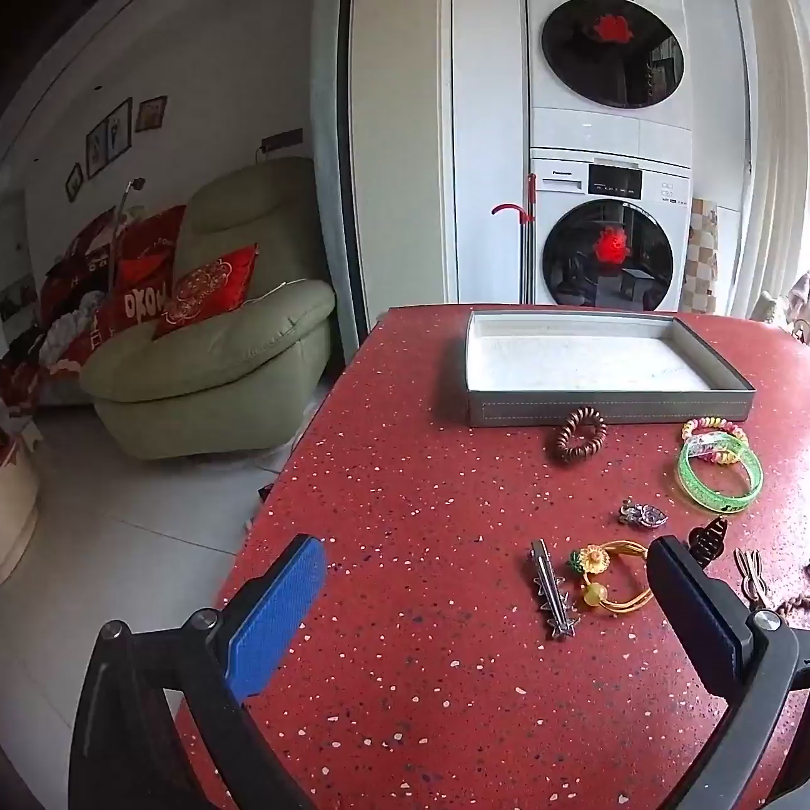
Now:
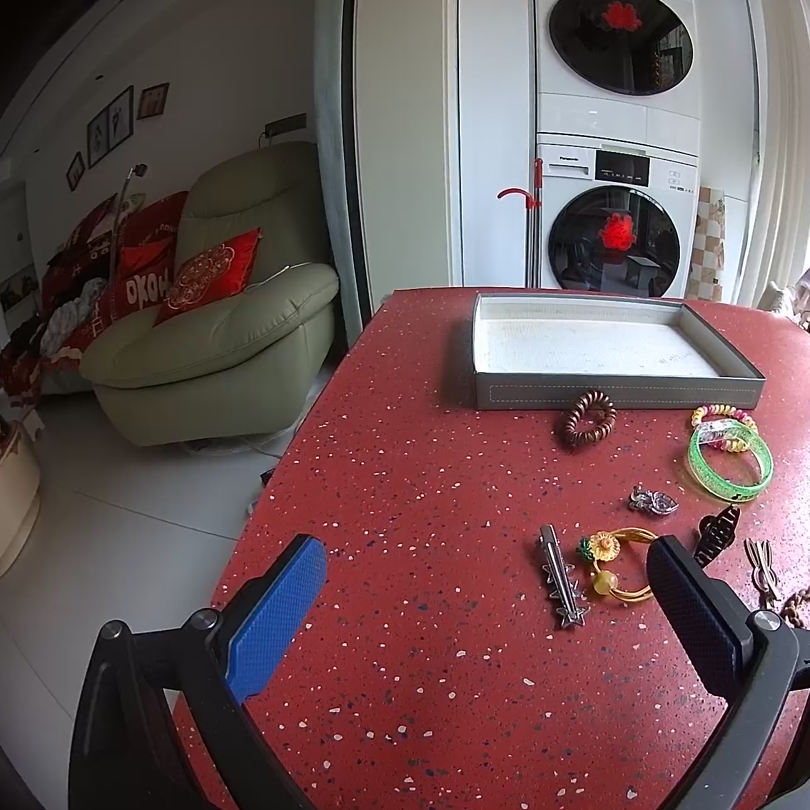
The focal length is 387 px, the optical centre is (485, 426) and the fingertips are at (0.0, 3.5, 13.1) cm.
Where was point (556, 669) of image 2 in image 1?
[547, 678]
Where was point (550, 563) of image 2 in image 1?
[541, 576]
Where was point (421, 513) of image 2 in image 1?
[416, 529]
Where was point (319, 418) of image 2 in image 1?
[317, 435]
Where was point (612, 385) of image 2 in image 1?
[603, 401]
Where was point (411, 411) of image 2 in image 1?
[406, 429]
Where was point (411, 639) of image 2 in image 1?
[407, 650]
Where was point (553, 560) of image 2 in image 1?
[544, 574]
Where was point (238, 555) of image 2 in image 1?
[238, 569]
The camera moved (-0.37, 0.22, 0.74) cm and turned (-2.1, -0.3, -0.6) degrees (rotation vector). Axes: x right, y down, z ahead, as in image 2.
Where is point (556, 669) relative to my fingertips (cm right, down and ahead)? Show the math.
Same point in image 1: (547, 678)
Lens distortion: significant, but it mostly cancels in the depth
Without the rotation = (547, 678) rotated by (2.1, 0.3, 0.6) degrees = (545, 659)
Parallax in x = 545 - 556 = -11 px
Pixels from centre = 545 - 485 = 60 px
Depth = (focal length * move right - pixels from centre * move ahead) / parallax = (387 * (-0.37) - 60 * 0.74) / (-11) = (-143.19 - 44.4) / (-11) = -187.59 / (-11) = 17.1 cm
Right of the camera ≈ 3.7 cm
Down from the camera ≈ 12.7 cm
Offset = (right, down, depth) - fingertips = (3.7, 12.7, 17.1) - (0.0, 3.5, 13.1) = (3.7, 9.2, 4.0) cm
Between the fingers? no
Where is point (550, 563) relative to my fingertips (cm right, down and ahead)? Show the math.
Same point in image 1: (541, 576)
Lens distortion: small
Without the rotation = (541, 576) rotated by (2.1, 0.3, 0.6) degrees = (541, 561)
Parallax in x = 541 - 550 = -9 px, too small to triangulate
Depth ≈ 20.5 cm
Right of the camera ≈ 3.6 cm
Down from the camera ≈ 7.7 cm
Offset = (right, down, depth) - fingertips = (3.6, 7.7, 20.5) - (0.0, 3.5, 13.1) = (3.6, 4.2, 7.4) cm
Between the fingers? no
